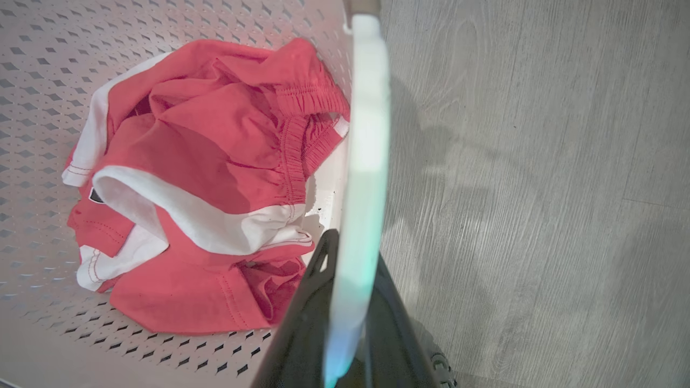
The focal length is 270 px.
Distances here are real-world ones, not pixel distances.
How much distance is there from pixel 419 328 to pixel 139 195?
1.302 feet

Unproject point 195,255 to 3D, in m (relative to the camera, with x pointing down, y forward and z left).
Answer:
(0.034, 0.143, 0.080)

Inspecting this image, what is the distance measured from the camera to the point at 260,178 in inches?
6.68

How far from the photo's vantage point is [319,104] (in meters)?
0.167

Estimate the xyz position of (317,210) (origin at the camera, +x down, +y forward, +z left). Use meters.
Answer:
(0.015, 0.208, 0.020)

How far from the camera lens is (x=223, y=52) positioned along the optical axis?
0.171 metres

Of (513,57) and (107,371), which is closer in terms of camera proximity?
(107,371)

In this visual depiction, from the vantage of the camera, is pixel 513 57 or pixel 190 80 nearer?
pixel 190 80

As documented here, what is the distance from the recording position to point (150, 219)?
15.4cm

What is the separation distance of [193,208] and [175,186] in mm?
14

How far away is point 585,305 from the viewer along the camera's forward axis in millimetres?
365

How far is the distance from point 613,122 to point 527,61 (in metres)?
0.142

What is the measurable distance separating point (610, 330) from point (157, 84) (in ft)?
1.977

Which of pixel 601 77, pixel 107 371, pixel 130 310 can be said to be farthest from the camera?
pixel 601 77

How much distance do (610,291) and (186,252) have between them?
0.524 meters

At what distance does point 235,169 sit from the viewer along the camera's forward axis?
165 mm

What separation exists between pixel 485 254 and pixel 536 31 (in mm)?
320

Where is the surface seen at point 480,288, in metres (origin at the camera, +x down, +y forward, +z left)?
(0.140, 0.383, -0.201)

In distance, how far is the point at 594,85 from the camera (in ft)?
1.139

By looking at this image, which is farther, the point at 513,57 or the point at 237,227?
the point at 513,57

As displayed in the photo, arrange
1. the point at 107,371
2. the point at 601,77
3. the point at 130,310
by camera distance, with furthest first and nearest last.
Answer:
the point at 601,77
the point at 130,310
the point at 107,371

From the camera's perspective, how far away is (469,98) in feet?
1.226

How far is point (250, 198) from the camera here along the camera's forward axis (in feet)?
0.545
